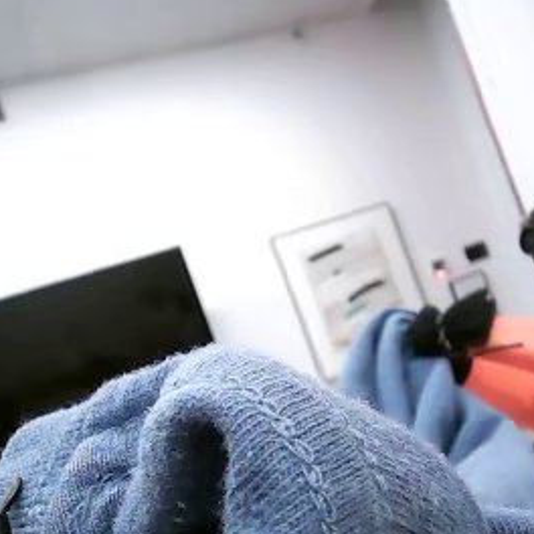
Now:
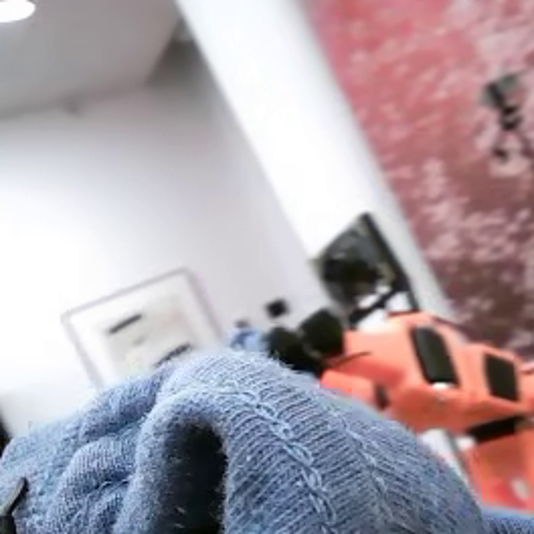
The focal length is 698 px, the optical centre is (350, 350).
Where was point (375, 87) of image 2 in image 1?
out of view
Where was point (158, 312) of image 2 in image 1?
[358, 244]
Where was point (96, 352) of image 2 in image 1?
[296, 279]
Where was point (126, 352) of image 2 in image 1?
[323, 282]
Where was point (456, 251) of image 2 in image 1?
out of view
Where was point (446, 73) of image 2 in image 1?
out of view
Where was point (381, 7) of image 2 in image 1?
out of view
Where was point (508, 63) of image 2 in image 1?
out of view
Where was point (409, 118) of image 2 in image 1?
out of view
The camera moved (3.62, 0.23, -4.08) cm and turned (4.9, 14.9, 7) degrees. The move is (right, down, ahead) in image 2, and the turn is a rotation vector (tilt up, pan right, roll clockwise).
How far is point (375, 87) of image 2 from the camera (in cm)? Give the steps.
In image 1: out of view, so can't triangulate
Depth ≈ 261.4 cm
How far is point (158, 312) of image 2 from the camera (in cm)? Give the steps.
In image 1: (358, 244)
Lens distortion: small
Corrected for the turn = (358, 244) rotated by (-4.9, -14.9, -7) degrees = (164, 313)
Parallax in x = 164 − 158 = 6 px, too small to triangulate
Depth ≈ 308.3 cm
